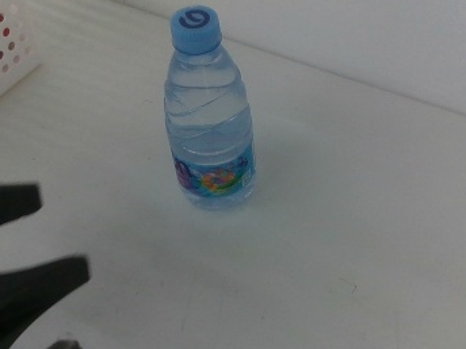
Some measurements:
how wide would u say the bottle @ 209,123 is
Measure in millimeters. approximately 58 millimeters
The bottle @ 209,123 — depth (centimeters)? approximately 43 centimeters
